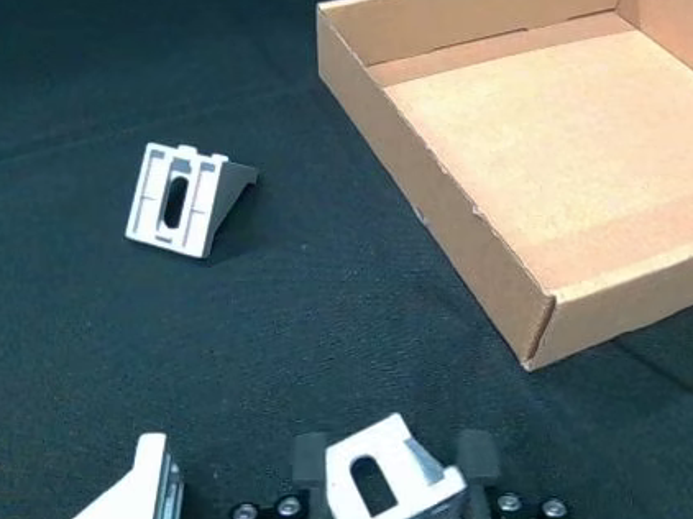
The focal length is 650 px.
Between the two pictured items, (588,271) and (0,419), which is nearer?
(0,419)

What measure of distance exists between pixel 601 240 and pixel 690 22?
0.167 m

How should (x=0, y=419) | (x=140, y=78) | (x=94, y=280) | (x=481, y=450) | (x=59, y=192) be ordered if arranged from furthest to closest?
(x=140, y=78), (x=59, y=192), (x=94, y=280), (x=0, y=419), (x=481, y=450)

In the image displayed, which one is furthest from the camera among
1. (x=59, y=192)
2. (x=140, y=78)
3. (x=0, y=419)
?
(x=140, y=78)

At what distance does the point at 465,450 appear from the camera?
152mm

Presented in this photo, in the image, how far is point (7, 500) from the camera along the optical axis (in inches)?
7.76

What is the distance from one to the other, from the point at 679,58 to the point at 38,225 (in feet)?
1.131

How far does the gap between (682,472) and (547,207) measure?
0.117 metres

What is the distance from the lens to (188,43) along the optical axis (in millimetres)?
361

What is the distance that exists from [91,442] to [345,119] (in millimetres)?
188

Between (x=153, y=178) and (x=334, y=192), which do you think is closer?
(x=153, y=178)

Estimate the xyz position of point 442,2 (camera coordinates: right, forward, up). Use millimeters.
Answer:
(51, 338, 137)

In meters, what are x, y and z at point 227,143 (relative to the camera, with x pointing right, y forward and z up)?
(-0.057, 0.306, 0.055)

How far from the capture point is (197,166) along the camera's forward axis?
0.253m

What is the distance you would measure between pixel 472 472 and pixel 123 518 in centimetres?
8.5

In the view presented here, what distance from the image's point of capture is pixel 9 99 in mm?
323

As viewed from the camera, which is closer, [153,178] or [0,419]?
[0,419]

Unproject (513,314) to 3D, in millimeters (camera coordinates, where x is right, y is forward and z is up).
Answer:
(57, 224, -19)

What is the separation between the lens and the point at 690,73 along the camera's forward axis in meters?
0.351

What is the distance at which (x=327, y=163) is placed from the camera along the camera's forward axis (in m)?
0.298

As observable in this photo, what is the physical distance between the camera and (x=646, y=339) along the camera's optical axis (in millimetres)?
240

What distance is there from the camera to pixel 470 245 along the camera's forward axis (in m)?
0.238

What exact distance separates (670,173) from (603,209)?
0.045 m
